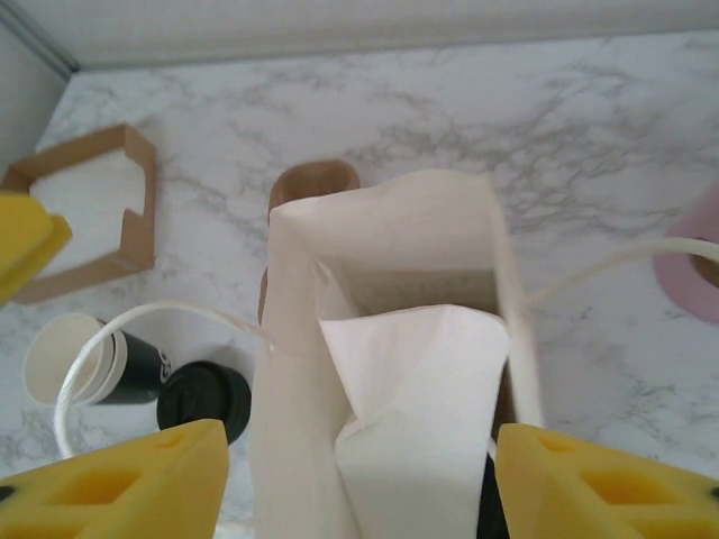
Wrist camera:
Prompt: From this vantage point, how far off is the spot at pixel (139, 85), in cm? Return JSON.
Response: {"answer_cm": 72.2}

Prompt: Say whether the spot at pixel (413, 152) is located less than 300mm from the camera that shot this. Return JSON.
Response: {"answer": false}

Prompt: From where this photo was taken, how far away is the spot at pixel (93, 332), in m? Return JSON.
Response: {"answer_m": 0.413}

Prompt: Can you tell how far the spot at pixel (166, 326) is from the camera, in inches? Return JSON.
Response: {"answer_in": 21.1}

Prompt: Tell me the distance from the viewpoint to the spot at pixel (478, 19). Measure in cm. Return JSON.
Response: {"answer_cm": 56.4}

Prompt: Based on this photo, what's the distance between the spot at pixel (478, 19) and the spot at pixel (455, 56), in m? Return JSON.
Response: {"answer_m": 0.052}

